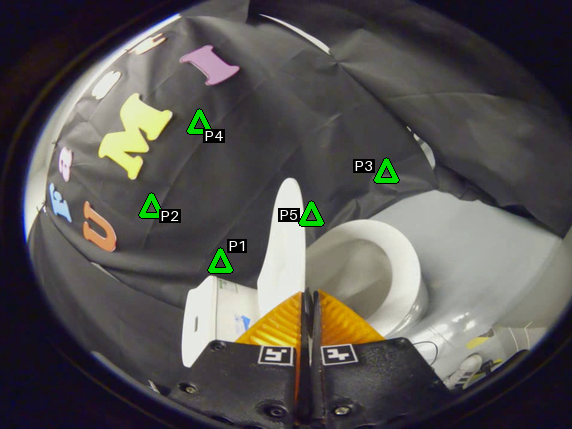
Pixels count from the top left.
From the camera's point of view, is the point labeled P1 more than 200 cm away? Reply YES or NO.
NO

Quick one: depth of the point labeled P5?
around 112.8 cm

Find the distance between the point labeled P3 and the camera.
around 90.2 cm

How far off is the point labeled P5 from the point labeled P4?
around 83.7 cm

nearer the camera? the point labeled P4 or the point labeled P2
the point labeled P4

